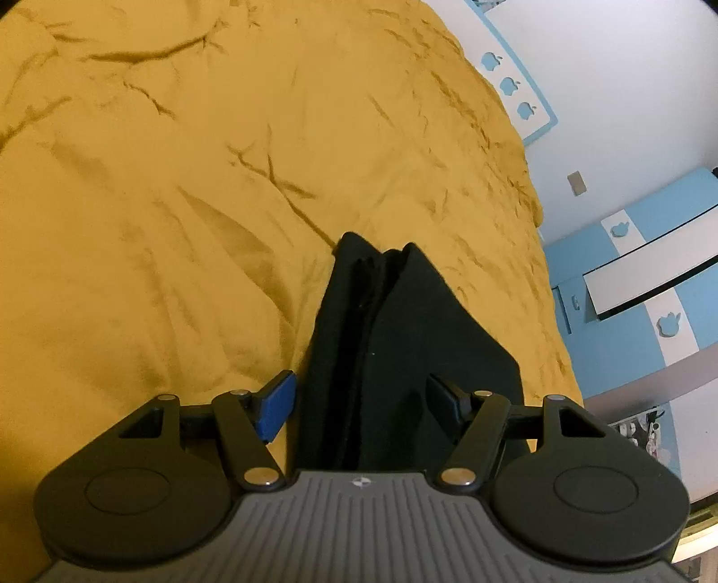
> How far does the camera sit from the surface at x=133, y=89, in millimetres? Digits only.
120
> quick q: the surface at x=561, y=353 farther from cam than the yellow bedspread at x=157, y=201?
yes
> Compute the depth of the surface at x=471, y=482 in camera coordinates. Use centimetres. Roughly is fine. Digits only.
6
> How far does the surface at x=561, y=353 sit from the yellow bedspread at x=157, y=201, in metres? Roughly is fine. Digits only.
0.72
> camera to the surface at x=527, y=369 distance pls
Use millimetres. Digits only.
384
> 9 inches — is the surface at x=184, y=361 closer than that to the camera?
yes
